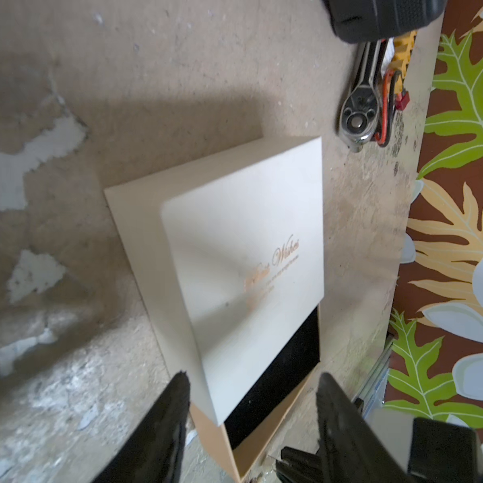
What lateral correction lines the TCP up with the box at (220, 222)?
12 mm left.
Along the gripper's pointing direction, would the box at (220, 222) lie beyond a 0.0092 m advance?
Yes.
